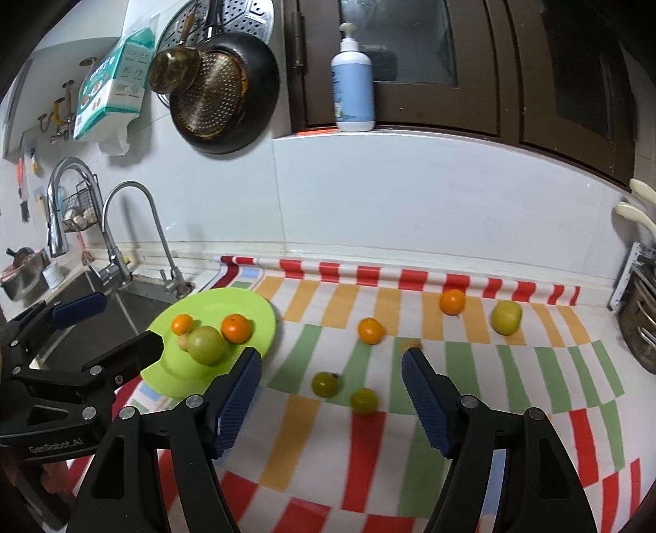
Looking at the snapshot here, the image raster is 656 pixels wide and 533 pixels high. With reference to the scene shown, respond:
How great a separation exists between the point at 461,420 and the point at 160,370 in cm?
34.6

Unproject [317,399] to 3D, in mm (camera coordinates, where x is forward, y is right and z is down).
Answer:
(253, -16, 127)

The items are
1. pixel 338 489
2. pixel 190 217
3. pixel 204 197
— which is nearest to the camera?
pixel 338 489

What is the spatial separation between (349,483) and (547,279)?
449mm

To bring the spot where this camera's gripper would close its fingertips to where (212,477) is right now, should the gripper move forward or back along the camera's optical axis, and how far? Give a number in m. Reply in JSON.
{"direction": "back", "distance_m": 0.086}

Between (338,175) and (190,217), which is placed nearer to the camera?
(338,175)

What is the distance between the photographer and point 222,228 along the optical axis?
47.1cm

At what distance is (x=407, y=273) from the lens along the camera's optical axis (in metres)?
0.389

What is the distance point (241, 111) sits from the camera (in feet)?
0.957

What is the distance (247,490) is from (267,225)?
0.405m

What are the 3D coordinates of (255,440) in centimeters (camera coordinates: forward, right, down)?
(21.1, -7.7, 15.9)

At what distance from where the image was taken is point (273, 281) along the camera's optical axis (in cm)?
45.7

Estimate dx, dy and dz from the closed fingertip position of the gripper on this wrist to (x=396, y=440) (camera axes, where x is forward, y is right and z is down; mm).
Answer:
(76, 62, 117)

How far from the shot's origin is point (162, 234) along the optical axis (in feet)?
1.294

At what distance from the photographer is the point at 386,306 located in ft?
1.247

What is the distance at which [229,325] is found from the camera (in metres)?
0.308

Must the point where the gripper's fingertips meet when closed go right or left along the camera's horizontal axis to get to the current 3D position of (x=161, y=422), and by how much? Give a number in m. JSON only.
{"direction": "left", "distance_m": 0.059}

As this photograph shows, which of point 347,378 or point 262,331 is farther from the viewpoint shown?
point 262,331

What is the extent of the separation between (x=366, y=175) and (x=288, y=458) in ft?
1.221

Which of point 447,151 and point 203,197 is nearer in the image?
point 447,151

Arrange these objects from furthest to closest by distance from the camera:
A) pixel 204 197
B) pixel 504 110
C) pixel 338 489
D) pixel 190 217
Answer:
pixel 190 217
pixel 204 197
pixel 504 110
pixel 338 489

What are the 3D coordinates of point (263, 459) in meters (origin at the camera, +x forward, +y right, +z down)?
(0.193, -0.065, 0.170)

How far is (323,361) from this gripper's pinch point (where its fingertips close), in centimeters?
18.1

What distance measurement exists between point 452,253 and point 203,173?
47.4cm

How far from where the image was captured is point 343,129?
0.333 m

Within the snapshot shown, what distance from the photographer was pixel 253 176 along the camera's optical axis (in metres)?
0.393

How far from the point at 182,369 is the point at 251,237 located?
0.908ft
